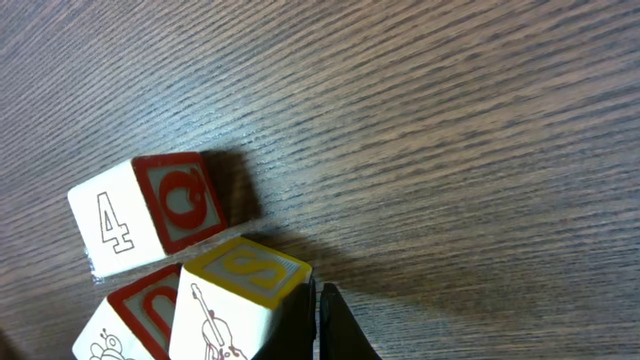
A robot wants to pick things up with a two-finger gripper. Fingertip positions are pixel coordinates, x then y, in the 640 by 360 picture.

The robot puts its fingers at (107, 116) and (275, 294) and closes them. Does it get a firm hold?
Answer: Yes

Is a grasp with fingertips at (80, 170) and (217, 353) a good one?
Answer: No

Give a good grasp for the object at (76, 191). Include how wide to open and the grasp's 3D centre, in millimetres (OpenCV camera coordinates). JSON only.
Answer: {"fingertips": [[201, 117], [210, 279]], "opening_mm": 56, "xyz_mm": [-37, 8, 108]}

